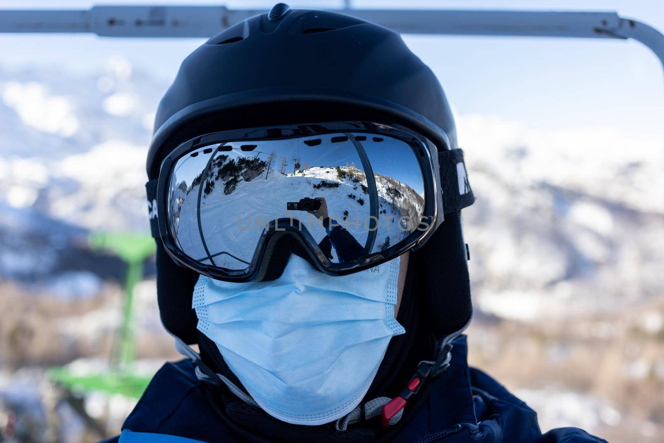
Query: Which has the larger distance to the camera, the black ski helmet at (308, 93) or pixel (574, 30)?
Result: I'd go with pixel (574, 30).
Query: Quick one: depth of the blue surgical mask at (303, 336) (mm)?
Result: 439 millimetres.
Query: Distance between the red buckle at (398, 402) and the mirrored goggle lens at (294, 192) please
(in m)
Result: Approximately 0.158 metres.
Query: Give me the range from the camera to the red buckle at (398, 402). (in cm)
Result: Roughly 46.0 centimetres.
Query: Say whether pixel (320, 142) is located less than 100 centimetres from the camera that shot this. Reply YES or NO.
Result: YES
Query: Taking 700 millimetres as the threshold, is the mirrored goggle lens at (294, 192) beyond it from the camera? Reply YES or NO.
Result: NO
